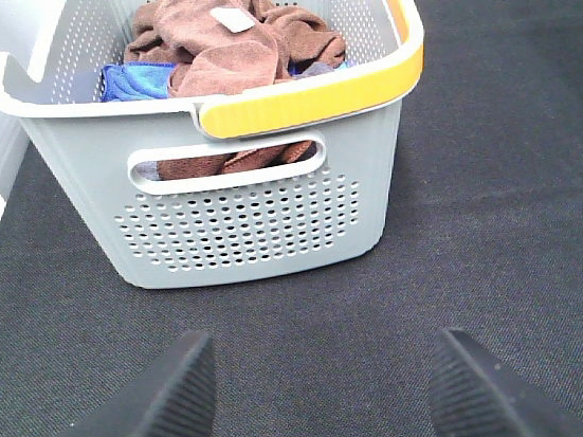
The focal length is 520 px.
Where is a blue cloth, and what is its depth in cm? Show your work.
Pixel: (133, 79)
Endpoints: (103, 82), (168, 82)
Size in the image = 168 − 103 = 65 px
True size ≈ 6.5 cm
Depth = focal length × true size ÷ size in the image = 520 × 6.5 ÷ 65 = 52.0 cm
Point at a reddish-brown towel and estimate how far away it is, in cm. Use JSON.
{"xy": [233, 44], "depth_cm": 47.6}
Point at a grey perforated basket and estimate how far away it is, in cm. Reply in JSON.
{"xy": [250, 226], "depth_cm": 37.4}
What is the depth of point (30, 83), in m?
0.351
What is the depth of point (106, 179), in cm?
32.6
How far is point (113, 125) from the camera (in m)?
0.294
